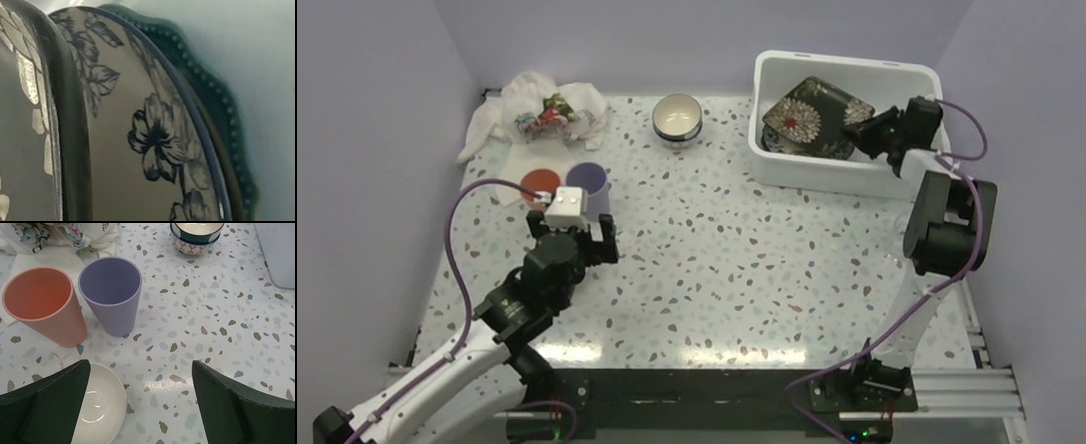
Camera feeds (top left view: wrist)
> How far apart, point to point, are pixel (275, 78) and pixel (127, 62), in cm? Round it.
Approximately 6 centimetres.
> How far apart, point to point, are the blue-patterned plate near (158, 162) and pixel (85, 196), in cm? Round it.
Approximately 6 centimetres.
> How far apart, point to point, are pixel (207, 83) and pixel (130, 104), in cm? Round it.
Approximately 5 centimetres.
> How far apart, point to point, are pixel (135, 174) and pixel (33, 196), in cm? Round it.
Approximately 4 centimetres.
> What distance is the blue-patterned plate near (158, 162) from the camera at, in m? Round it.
Approximately 0.18 metres.
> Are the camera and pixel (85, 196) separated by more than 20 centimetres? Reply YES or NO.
NO.
